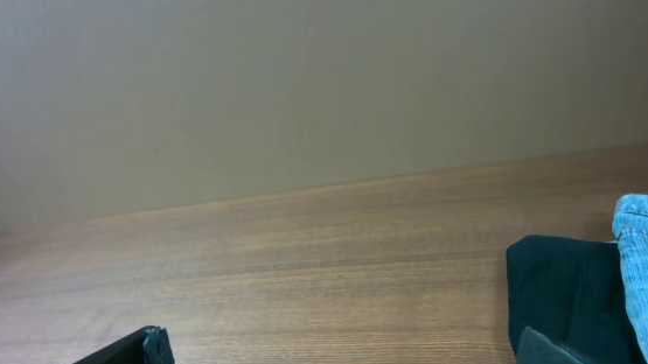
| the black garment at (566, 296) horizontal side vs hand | right |
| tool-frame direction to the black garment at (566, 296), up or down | down |
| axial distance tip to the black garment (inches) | 6 |
